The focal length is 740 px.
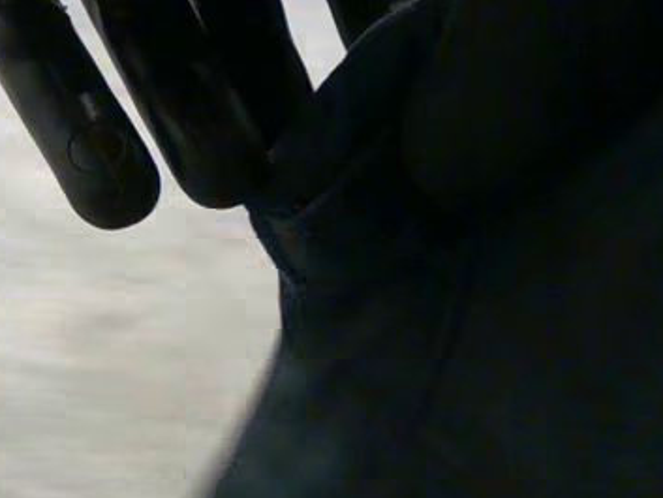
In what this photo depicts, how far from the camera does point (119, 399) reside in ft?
2.152

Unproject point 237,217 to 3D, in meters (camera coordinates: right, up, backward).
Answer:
(-0.111, 0.038, -0.867)

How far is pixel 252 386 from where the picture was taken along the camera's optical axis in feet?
2.443

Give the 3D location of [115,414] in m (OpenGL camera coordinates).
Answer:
(-0.190, -0.145, -0.647)

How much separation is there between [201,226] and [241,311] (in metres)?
0.111

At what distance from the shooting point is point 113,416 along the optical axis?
0.645 meters

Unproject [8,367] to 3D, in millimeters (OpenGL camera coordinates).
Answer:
(-273, -100, -617)

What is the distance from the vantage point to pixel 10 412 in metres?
0.598

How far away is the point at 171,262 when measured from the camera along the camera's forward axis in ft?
2.545

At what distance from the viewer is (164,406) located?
0.677 m

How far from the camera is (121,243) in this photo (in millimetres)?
751

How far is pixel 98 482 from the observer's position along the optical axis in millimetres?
607

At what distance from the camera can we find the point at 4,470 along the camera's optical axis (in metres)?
0.571

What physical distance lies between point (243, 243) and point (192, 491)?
29.6 centimetres
